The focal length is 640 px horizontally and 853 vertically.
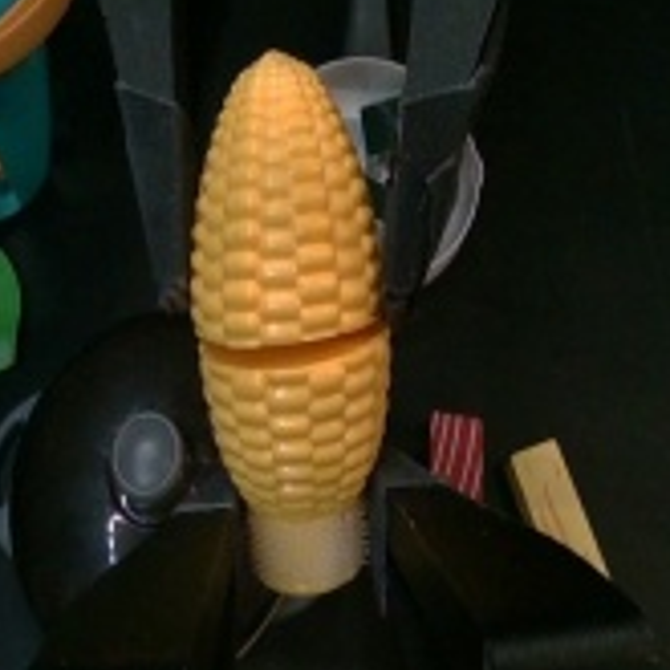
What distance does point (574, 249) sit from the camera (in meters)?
0.427

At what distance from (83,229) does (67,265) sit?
0.072 ft

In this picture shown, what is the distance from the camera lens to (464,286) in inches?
16.15

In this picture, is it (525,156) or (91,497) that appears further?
(525,156)

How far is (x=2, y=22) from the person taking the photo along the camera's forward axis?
11.21 inches

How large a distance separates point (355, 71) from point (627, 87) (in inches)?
7.92

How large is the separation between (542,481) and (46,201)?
12.99 inches

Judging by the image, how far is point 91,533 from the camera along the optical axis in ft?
0.806

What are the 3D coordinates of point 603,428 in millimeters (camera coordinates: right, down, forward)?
(156, 41, 382)

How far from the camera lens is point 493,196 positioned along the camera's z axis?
1.435 ft

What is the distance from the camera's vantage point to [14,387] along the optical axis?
359 millimetres

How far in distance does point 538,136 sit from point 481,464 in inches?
7.99

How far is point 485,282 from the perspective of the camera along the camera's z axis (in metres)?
0.413

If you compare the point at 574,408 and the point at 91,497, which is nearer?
the point at 91,497

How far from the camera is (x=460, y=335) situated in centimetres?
39.7

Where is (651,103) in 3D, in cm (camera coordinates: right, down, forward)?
(22.8, -12.5, 48.0)
